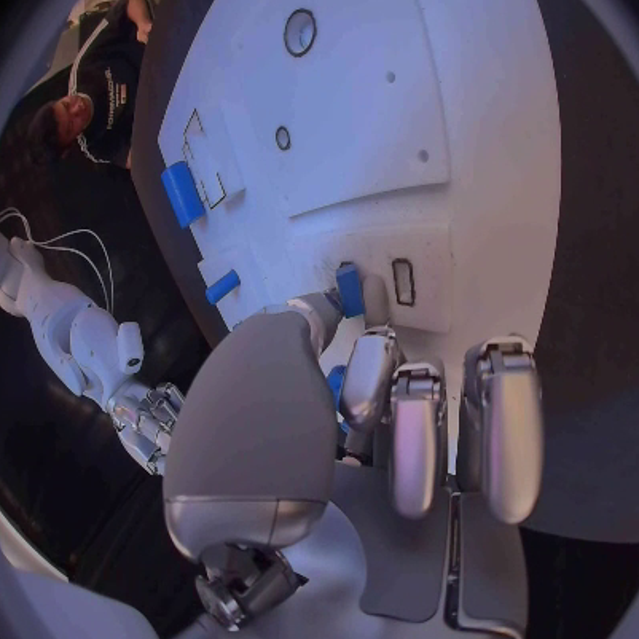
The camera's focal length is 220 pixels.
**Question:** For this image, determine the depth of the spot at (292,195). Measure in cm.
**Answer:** Roughly 13.8 cm.

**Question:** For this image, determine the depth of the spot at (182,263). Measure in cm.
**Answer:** Roughly 39.0 cm.

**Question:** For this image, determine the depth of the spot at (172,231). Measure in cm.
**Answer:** Roughly 34.6 cm.

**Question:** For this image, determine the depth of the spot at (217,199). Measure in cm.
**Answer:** Roughly 17.0 cm.

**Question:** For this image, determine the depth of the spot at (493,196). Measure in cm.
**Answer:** Roughly 7.4 cm.

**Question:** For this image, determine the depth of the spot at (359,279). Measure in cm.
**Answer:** Roughly 13.9 cm.

